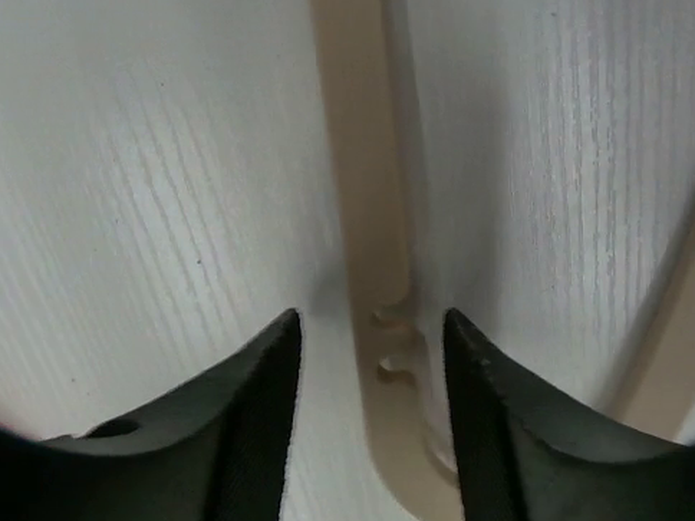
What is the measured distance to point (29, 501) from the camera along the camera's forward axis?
0.035 metres

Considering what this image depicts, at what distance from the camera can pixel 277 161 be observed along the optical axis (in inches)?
5.48

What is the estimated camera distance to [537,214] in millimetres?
131

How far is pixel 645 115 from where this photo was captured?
0.118m

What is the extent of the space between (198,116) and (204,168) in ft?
0.042

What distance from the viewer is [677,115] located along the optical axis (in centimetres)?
11.6

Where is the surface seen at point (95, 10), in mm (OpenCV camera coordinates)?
(-59, -59, 133)

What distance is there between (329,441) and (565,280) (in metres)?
0.085

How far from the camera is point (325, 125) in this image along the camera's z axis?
13.3 cm

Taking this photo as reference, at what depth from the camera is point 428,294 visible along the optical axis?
14.5cm

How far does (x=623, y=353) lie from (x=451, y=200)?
0.061 metres

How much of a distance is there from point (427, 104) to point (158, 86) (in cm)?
6.5

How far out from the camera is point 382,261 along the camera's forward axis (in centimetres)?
14.3

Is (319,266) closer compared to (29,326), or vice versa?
(319,266)

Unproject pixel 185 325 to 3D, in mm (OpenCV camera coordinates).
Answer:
(-46, 18, 165)

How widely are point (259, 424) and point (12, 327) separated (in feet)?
0.435

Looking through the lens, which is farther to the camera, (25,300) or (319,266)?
(25,300)

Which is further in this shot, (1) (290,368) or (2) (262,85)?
(2) (262,85)

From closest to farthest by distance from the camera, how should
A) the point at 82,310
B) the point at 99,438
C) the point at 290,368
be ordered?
the point at 99,438 < the point at 290,368 < the point at 82,310

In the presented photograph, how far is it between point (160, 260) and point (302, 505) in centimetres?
9.2

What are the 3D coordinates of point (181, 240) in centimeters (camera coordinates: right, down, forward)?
(-4.4, -0.5, 15.4)

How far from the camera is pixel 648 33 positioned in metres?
0.111

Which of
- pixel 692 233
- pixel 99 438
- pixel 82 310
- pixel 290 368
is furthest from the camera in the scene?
pixel 82 310
